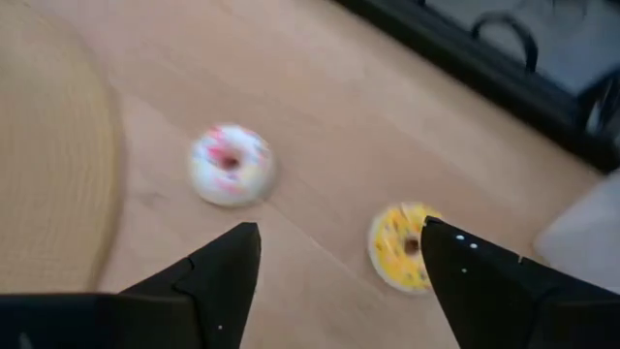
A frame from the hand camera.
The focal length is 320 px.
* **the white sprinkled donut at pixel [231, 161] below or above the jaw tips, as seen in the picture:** above
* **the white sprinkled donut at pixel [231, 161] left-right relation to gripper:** left
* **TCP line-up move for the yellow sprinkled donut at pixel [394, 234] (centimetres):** right: 3.5 / down: 3.6
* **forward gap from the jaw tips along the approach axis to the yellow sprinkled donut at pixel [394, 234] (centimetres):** 5.7
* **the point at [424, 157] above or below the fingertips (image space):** above
